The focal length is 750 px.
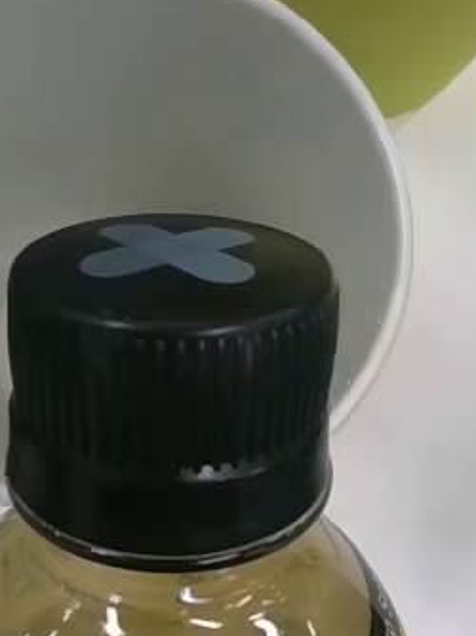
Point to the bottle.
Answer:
(170, 614)

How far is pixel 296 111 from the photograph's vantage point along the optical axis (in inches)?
12.48

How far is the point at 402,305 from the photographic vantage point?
26.7 cm

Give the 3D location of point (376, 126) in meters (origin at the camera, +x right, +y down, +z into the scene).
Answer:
(0.049, -0.068, 0.284)

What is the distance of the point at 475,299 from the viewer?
1.736 ft

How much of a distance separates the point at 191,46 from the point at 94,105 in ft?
0.193

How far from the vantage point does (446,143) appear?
55.7 centimetres

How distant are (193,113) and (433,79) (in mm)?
214

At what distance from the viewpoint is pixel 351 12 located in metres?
0.438

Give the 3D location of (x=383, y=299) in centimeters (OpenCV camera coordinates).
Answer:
(5.1, -0.6, 27.2)

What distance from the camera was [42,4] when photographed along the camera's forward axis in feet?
0.959

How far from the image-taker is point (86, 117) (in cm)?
35.8

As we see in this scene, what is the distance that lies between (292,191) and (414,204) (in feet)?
0.710

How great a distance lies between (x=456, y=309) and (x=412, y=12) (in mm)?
195

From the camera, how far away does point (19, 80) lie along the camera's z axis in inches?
12.58
